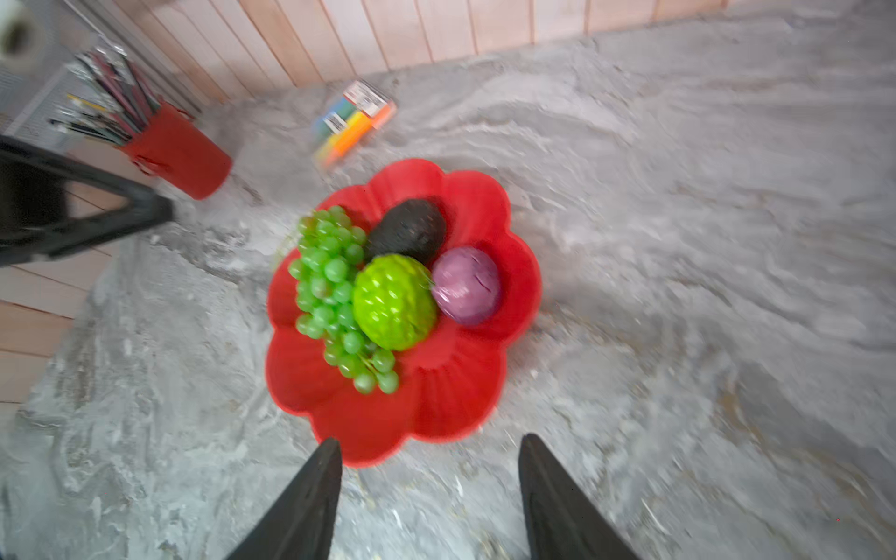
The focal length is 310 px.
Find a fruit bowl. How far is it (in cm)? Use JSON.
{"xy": [452, 370], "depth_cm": 26.9}
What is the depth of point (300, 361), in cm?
29.3
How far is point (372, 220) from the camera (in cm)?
34.4
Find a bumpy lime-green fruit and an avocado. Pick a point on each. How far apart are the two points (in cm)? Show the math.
Bumpy lime-green fruit: at (393, 298), depth ≈ 25.0 cm
Avocado: at (409, 232), depth ≈ 28.6 cm
Gap across the image ≈ 5.5 cm
Depth gap = 28.6 − 25.0 = 3.6 cm
Straight-line distance = √(gap across the image² + depth gap²) = √(5.5² + 3.6²) = 6.6 cm
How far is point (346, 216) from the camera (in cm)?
33.1
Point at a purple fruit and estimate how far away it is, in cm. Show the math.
Location: (465, 271)
Opposite edges: (433, 286), (500, 286)
Span in pixels = 500 − 433 = 67 px
Physical span ≈ 5.4 cm
Depth = focal length × physical span ÷ span in pixels = 310 × 5.4 ÷ 67 = 25.0 cm
